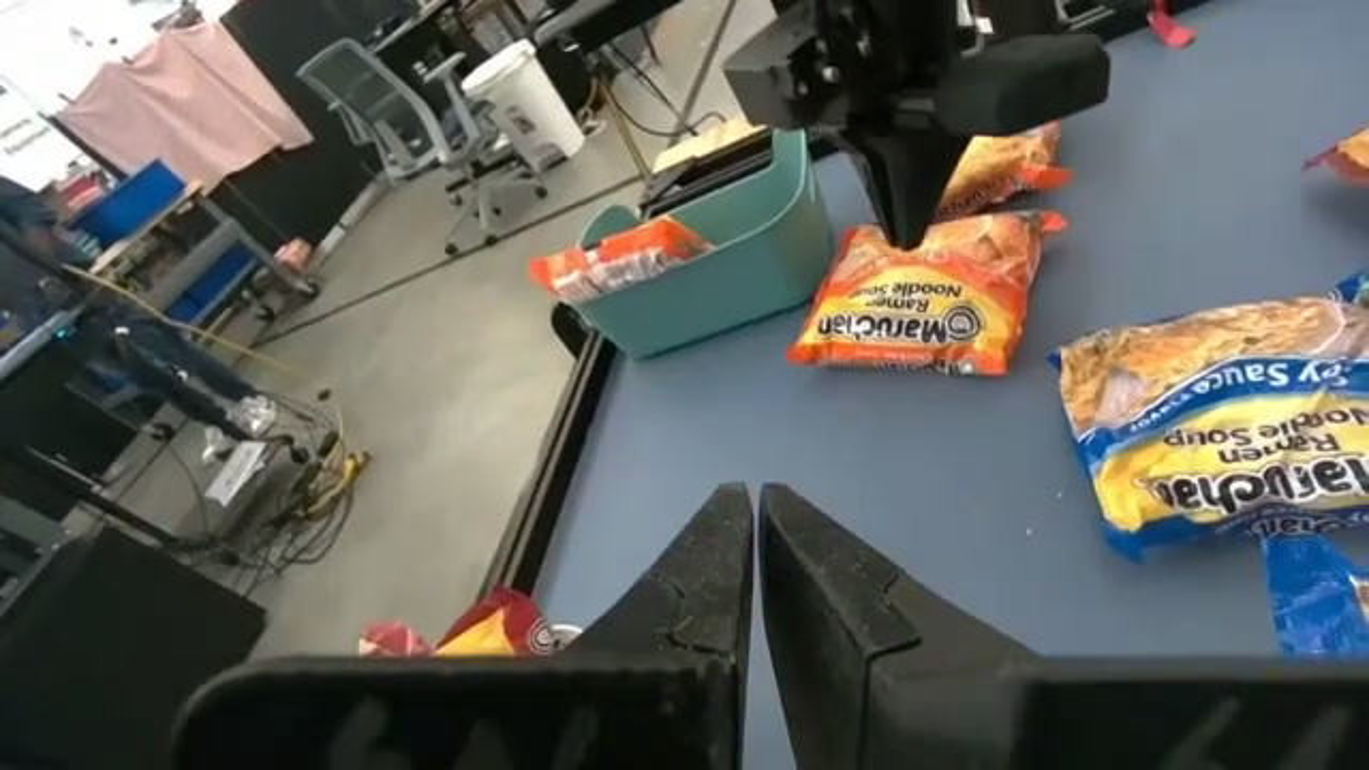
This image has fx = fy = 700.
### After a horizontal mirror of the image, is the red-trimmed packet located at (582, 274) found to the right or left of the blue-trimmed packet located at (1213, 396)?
Right

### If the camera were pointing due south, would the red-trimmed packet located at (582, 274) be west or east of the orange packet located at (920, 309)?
East

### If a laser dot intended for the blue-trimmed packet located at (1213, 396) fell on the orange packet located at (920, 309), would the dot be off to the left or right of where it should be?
Left

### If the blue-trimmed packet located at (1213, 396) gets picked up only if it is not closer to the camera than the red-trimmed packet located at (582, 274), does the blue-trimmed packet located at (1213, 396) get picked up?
No

